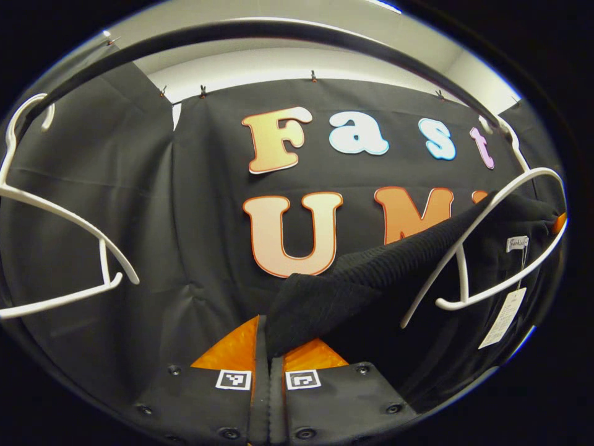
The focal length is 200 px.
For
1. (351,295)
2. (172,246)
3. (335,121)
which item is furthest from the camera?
(335,121)

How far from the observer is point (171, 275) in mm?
536

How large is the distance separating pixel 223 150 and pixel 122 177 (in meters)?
0.410

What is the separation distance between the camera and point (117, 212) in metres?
0.381

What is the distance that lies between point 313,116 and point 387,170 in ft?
1.248

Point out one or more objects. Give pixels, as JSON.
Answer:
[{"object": "white hanger", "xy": [463, 274]}, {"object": "black rail", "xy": [257, 28]}]

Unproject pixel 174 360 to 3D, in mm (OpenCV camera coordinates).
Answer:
(-389, 536, 415)

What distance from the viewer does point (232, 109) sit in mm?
742

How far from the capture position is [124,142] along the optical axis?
0.417 meters

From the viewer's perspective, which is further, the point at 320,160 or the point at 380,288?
the point at 320,160

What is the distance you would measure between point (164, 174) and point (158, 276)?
1.402ft

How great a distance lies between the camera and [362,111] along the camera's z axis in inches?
27.50

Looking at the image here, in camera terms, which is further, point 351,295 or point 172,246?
point 172,246

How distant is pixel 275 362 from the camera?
78 millimetres

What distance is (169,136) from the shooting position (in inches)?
25.57

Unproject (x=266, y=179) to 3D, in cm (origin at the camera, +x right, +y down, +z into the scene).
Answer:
(-10.1, -17.2, 66.5)

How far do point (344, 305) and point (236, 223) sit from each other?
1.977ft

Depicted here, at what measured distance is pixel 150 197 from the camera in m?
0.531
